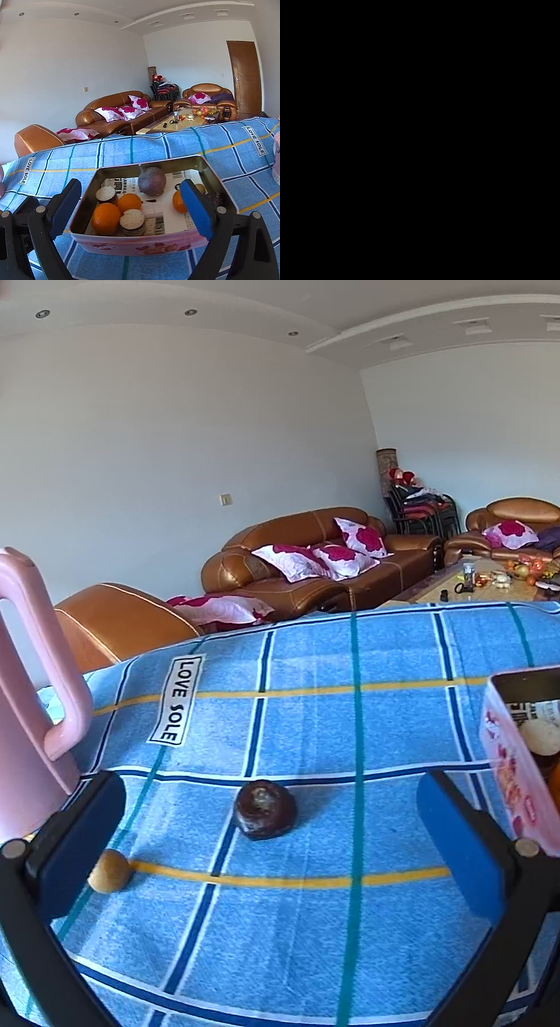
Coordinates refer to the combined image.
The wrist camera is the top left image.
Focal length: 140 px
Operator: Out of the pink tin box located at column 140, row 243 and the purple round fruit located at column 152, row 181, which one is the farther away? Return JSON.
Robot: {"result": "purple round fruit"}
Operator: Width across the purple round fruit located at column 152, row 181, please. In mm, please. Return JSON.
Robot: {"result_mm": 46}
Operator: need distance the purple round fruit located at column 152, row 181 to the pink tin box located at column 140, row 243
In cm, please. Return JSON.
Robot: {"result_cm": 10.6}
